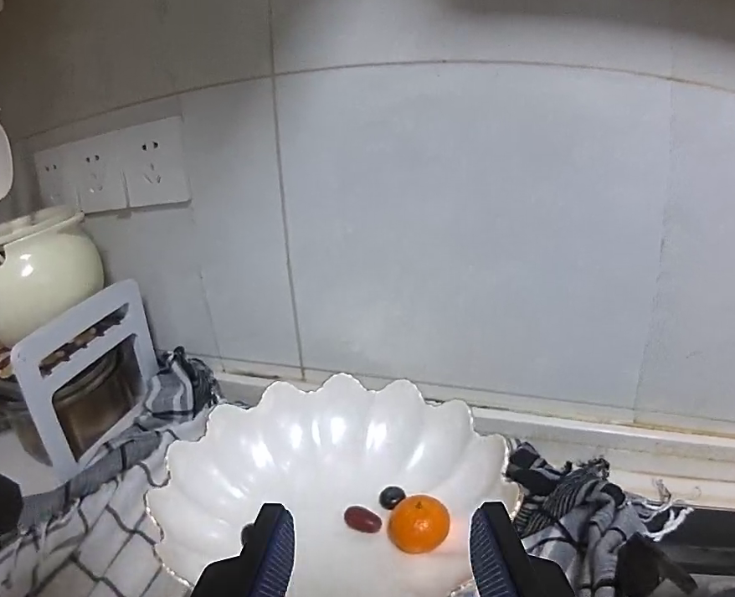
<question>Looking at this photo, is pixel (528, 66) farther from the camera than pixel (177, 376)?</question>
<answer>No.</answer>
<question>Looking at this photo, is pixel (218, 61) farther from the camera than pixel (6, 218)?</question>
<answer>No.</answer>
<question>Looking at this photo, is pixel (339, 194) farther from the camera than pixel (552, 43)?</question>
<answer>Yes.</answer>
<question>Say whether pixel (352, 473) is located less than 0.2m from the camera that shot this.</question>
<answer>No.</answer>
